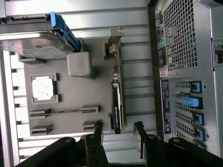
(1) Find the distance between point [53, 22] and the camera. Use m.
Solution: 0.146 m
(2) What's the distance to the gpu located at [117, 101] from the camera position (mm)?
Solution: 232 mm
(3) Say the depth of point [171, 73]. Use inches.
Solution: 9.6 in
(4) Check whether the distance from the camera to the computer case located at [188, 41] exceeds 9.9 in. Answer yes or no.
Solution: No
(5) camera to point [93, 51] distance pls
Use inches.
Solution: 12.1 in
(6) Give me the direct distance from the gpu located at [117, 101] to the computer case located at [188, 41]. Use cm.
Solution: 13.7 cm
